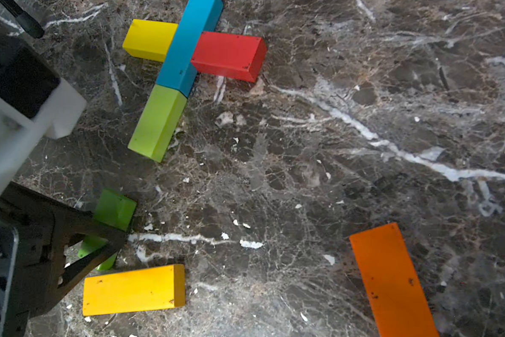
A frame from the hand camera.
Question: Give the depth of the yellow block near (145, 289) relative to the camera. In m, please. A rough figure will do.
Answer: 0.22 m

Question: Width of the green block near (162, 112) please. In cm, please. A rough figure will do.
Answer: 3 cm

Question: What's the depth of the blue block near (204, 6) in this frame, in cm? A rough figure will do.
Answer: 26 cm

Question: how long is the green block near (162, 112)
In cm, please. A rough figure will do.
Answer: 6 cm

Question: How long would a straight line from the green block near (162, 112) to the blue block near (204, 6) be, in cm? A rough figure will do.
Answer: 10 cm

